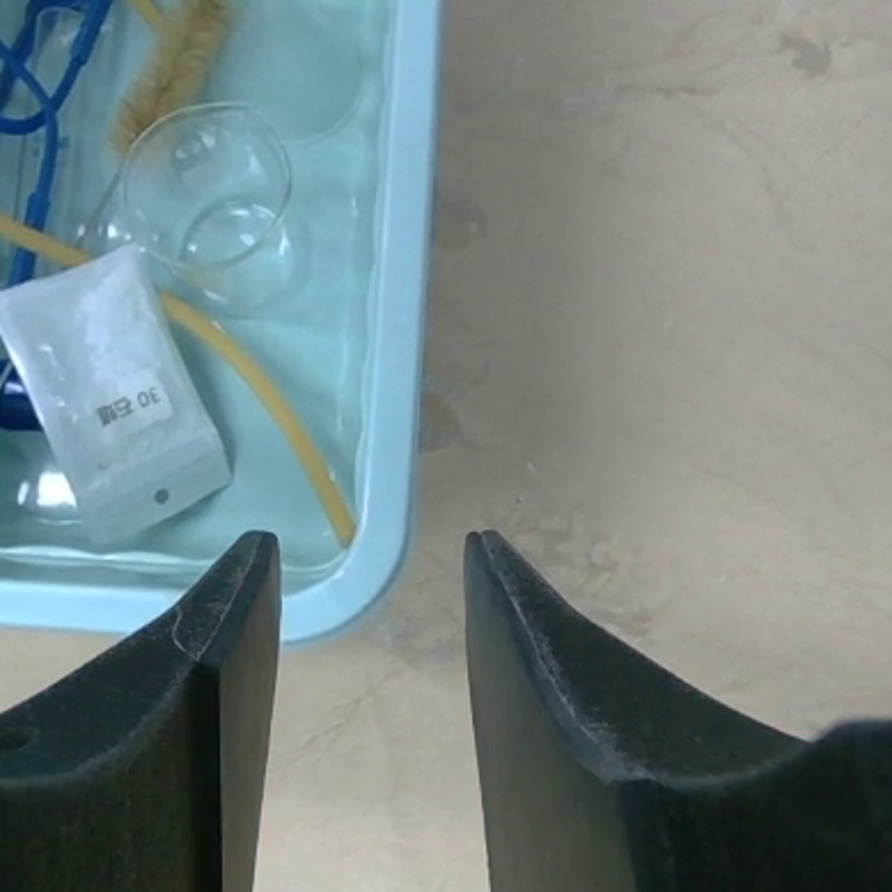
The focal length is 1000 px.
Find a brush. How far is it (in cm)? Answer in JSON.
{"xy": [170, 85], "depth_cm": 38.8}
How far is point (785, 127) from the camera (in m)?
0.40
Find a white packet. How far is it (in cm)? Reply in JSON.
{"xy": [81, 322], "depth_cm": 35.4}
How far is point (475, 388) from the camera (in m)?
0.39
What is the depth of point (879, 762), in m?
0.03
